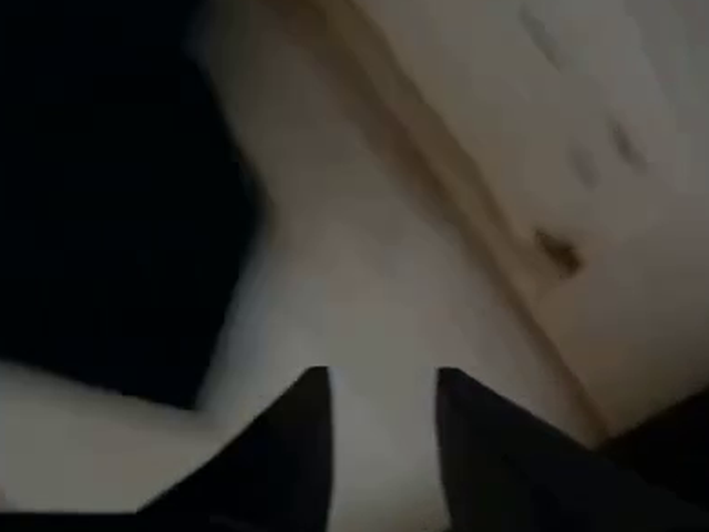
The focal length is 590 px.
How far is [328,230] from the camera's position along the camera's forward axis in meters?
0.13

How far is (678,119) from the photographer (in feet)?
0.41

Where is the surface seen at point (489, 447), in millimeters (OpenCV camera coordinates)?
(17, 23, 76)

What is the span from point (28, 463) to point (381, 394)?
92 mm

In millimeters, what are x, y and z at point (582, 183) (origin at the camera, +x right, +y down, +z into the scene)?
(48, -18, 128)

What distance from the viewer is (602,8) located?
0.12 metres

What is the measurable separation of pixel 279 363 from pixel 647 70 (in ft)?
0.33

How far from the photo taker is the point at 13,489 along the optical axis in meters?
0.15

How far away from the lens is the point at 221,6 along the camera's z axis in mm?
106

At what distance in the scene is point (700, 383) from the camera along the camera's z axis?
6.02 inches

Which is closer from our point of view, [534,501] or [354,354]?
[534,501]

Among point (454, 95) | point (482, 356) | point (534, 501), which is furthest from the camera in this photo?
point (482, 356)

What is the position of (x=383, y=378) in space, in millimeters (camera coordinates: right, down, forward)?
(7, 27, 144)

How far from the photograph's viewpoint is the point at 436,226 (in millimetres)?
129

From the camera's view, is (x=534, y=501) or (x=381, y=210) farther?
(x=381, y=210)

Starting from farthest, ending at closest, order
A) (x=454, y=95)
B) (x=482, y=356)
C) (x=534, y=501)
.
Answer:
(x=482, y=356) > (x=454, y=95) > (x=534, y=501)

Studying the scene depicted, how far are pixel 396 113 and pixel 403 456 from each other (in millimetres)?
89

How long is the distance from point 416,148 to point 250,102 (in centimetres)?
3.4

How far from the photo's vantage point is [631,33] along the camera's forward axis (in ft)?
0.38

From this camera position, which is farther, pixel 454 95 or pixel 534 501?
pixel 454 95

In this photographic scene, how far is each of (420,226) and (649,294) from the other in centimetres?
5.8

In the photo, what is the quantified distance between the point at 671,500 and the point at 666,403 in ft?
0.35

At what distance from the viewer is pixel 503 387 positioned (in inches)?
5.81
